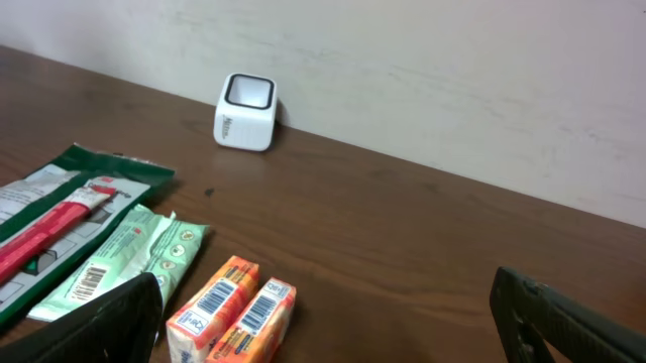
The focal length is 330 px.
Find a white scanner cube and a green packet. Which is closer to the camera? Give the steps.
White scanner cube: pixel (245, 111), depth ≈ 49.0 cm
Green packet: pixel (153, 242), depth ≈ 28.7 cm
Compare the depths: 28.7 < 49.0
Answer: green packet
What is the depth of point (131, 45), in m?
0.63
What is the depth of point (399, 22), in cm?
51.2
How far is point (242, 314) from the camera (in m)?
0.21
